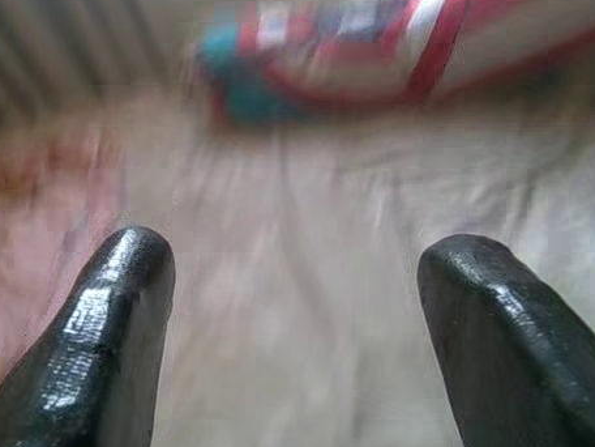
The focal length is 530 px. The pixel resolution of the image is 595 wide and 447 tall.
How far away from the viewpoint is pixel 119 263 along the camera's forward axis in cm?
8.2

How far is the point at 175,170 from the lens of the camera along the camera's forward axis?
0.903 meters

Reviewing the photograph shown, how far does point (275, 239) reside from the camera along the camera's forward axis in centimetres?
68.3

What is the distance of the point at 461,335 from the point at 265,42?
87.9cm

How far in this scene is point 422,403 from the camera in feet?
1.463

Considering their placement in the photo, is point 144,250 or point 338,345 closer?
point 144,250

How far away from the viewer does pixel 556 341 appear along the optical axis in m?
0.067

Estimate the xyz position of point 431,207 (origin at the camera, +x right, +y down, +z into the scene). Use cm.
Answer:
(16.5, -1.9, 66.1)

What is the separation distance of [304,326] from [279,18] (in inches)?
23.74

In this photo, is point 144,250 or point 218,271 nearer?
point 144,250

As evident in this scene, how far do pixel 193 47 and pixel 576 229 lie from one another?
2.348 ft

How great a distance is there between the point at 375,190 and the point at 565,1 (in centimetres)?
33.1

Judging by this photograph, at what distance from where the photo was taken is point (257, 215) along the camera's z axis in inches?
29.19

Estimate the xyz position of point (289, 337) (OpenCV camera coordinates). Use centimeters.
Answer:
(-0.9, 12.0, 54.3)

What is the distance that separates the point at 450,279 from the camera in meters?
0.093

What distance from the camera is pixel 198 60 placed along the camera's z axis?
3.086ft

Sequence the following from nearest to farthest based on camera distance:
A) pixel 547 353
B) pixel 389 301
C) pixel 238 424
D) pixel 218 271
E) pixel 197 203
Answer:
pixel 547 353 < pixel 238 424 < pixel 389 301 < pixel 218 271 < pixel 197 203

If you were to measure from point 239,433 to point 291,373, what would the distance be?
2.98 inches

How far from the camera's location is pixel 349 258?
622mm

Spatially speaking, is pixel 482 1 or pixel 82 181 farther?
pixel 82 181

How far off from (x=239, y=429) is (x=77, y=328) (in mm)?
440

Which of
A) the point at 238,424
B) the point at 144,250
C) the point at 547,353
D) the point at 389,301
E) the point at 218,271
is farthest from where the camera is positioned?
the point at 218,271

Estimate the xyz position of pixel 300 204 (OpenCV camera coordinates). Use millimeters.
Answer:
(4, -26, 734)
